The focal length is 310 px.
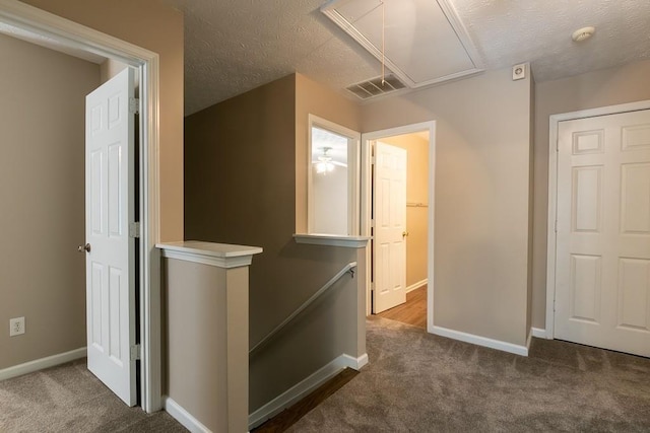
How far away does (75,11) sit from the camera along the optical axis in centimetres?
150

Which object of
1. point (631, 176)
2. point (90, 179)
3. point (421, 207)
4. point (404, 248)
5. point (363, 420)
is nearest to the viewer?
point (363, 420)

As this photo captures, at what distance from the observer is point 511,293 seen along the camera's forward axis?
8.65ft

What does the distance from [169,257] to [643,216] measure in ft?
11.7

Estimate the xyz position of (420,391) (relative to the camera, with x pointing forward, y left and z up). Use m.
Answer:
(2.04, -0.63, -1.16)

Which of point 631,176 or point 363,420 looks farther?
point 631,176

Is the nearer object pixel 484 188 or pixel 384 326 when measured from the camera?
pixel 484 188

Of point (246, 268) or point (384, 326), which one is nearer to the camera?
point (246, 268)

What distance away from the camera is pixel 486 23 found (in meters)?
2.00

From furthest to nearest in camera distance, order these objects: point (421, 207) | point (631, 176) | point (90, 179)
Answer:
point (421, 207) > point (631, 176) > point (90, 179)

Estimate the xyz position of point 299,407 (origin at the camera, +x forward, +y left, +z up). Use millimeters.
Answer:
(1929, 162, -1191)

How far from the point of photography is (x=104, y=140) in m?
2.00

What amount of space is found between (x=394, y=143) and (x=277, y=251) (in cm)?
234

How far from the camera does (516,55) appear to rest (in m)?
2.38

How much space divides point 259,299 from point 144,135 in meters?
1.98

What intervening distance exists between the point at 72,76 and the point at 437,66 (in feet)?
9.54

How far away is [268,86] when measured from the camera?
302 centimetres

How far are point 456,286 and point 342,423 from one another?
5.61ft

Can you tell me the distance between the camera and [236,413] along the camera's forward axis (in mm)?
1462

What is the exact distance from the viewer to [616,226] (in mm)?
2609

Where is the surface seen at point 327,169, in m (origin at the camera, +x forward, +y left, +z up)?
(5.27, -0.04, 0.80)

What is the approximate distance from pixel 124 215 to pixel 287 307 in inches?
66.2

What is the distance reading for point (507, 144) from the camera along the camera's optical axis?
8.59ft
